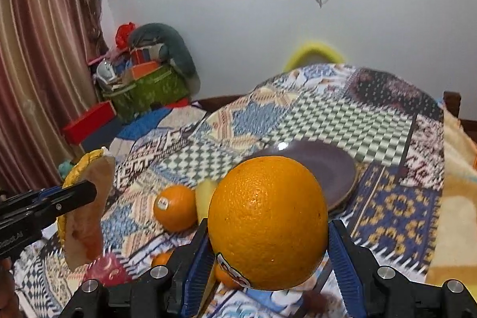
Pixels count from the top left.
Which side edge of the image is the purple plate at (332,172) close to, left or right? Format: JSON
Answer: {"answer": "right"}
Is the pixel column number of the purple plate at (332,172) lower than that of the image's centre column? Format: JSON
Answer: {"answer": "no"}
